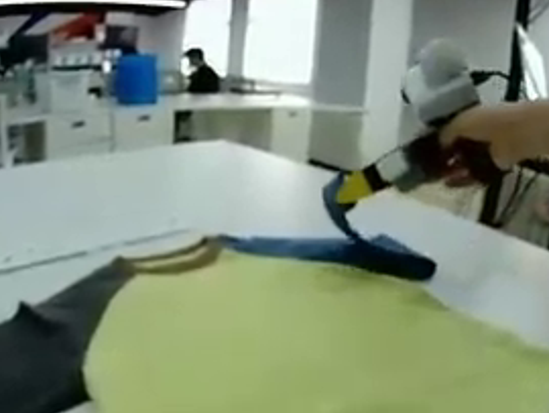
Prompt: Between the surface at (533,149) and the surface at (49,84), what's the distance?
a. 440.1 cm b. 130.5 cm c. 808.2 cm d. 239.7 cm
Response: d. 239.7 cm

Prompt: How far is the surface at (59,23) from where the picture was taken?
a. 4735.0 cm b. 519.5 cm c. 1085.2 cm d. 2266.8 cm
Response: b. 519.5 cm

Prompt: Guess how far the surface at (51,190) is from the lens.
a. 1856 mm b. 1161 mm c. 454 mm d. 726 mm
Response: d. 726 mm

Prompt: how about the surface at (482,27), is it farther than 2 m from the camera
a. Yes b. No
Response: a. Yes

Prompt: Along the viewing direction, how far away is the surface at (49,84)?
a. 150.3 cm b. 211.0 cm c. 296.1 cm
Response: b. 211.0 cm

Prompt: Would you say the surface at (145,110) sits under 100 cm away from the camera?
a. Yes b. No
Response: b. No

